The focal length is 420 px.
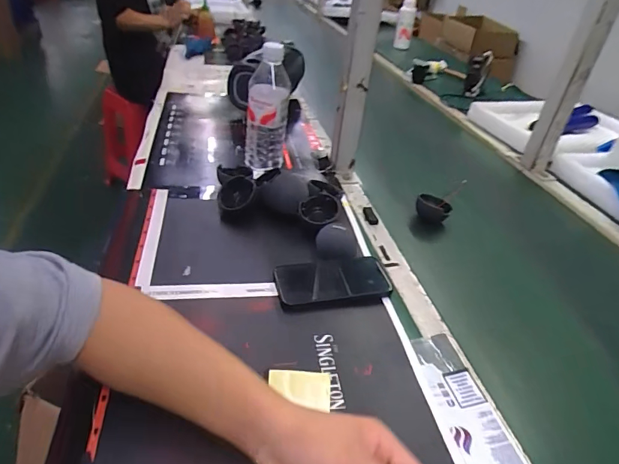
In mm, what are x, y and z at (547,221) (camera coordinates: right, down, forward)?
(501, -22, 877)

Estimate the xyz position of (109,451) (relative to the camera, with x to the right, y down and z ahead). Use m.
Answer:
(-0.171, 0.188, 0.357)

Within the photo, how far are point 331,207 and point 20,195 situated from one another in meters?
1.86

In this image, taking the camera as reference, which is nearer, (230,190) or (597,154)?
(230,190)

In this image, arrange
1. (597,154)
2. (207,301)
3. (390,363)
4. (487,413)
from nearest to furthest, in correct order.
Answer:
1. (487,413)
2. (390,363)
3. (207,301)
4. (597,154)

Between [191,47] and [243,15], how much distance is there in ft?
1.92

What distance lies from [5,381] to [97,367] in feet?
0.22

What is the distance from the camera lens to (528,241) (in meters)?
0.91

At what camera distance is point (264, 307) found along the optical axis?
1.668 feet

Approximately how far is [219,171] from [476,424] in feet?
1.68

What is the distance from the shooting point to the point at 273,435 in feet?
1.00

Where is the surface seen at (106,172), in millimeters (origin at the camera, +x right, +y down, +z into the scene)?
(-926, -269, 1902)

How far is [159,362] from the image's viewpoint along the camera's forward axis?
1.149 ft

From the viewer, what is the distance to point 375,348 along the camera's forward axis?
471 mm

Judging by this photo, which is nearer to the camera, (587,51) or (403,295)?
(403,295)

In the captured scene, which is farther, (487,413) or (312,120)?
(312,120)

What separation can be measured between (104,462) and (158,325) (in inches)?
4.64

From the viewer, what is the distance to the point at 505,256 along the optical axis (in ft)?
2.20

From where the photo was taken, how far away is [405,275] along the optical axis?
22.94 inches

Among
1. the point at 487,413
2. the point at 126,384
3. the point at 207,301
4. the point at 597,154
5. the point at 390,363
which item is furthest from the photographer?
the point at 597,154

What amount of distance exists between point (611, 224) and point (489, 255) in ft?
0.85

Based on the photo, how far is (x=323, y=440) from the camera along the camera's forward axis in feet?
0.96

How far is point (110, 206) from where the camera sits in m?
1.93
